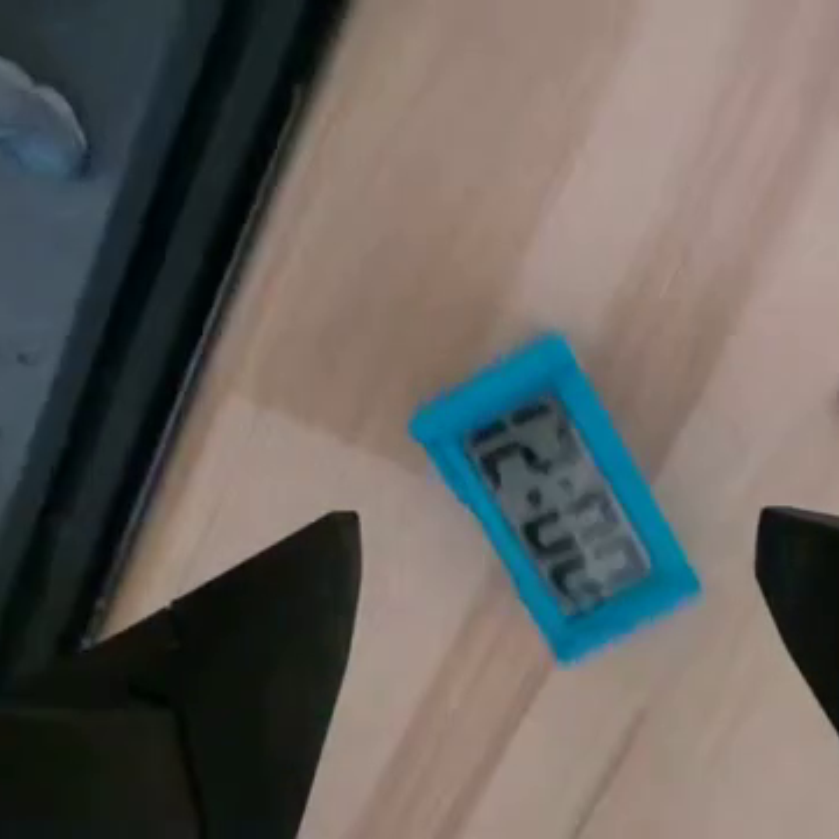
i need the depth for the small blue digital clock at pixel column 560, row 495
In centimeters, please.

~15.3 cm.

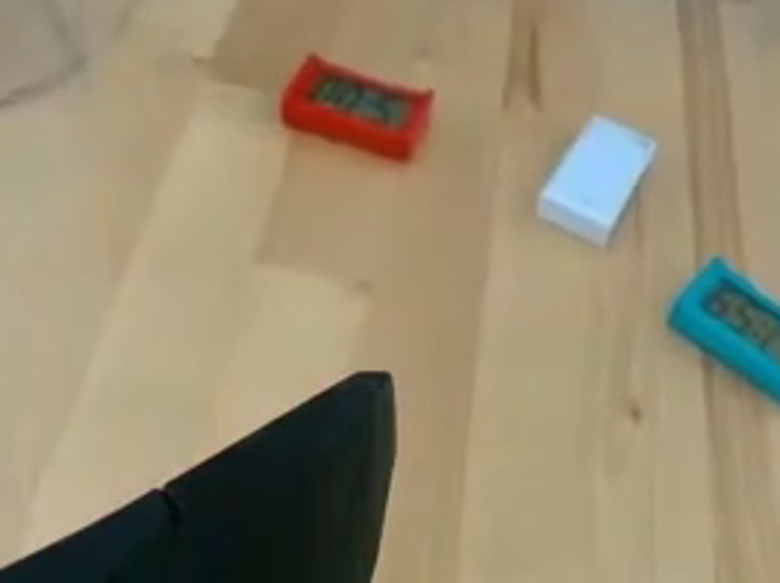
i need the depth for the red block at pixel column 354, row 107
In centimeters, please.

~43.6 cm.

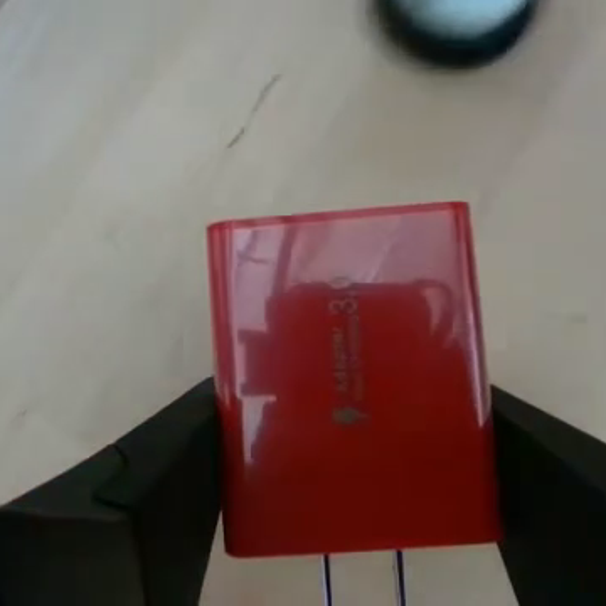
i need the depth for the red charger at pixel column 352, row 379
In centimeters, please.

~8.8 cm.

